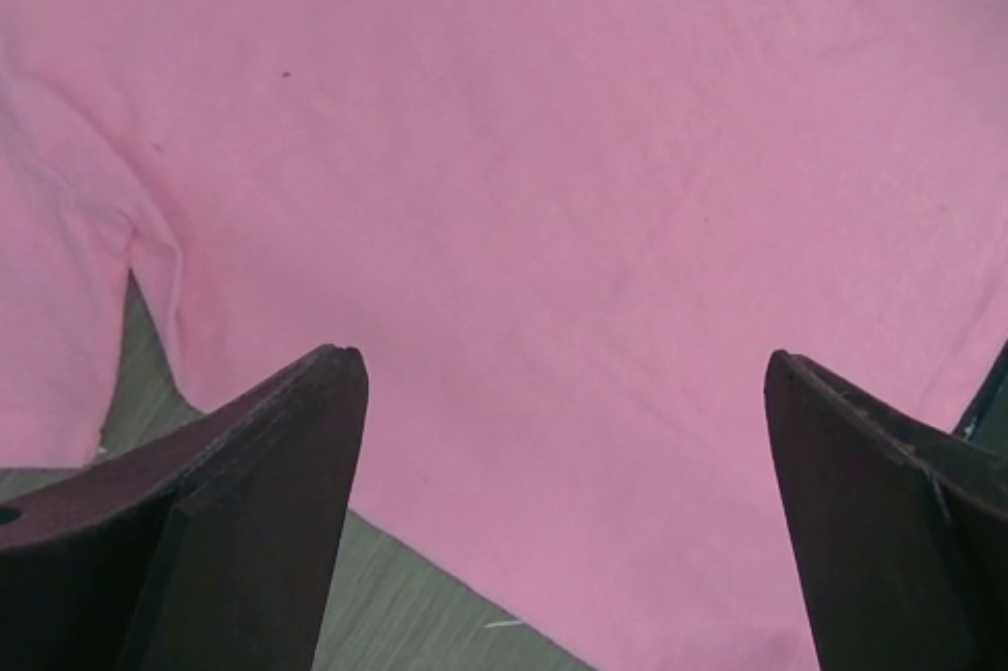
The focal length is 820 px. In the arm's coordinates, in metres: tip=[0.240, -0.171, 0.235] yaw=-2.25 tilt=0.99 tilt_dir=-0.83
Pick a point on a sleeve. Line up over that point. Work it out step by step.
Sleeve: pixel (21, 266)
Where the gripper would land: (456, 354)
Error right in the image ≈ -0.173 m
Error up in the image ≈ 0.035 m
Image right, in the arm's axes = (cos(yaw), sin(yaw)) = (cos(-2.25), sin(-2.25)) = (-0.628, -0.778)
Image up, in the arm's axes = (-sin(yaw), cos(yaw)) = (0.778, -0.628)
Move = error right * image right + error up * image up = -0.173 * (-0.628, -0.778) + 0.035 * (0.778, -0.628) = (0.136, 0.113) m
New position = tip + move = (0.240, -0.171) + (0.136, 0.113) = (0.376, -0.058) m
Length of the move = sqrt(0.136^2 + 0.113^2) = 0.177 m
Lined up before the move (within 0.02 m)? 0.177 >= 0.02, so no
